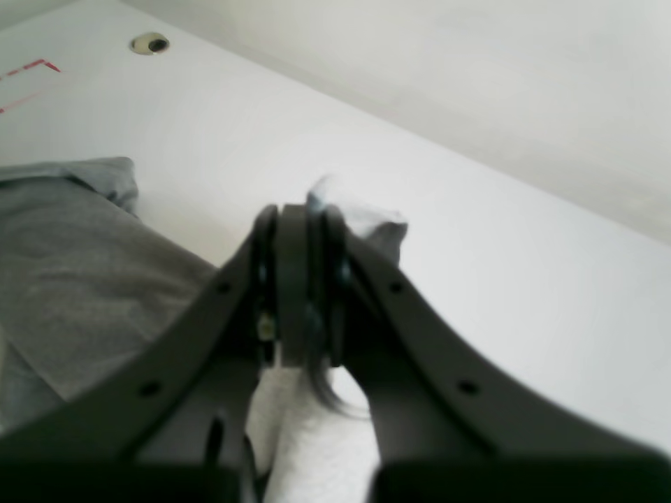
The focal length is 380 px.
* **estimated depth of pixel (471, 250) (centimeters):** 47.1
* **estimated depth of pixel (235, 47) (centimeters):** 66.6
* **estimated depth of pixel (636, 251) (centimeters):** 51.1
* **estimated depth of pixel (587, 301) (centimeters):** 45.3
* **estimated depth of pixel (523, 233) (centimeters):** 49.9
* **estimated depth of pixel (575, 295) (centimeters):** 45.5
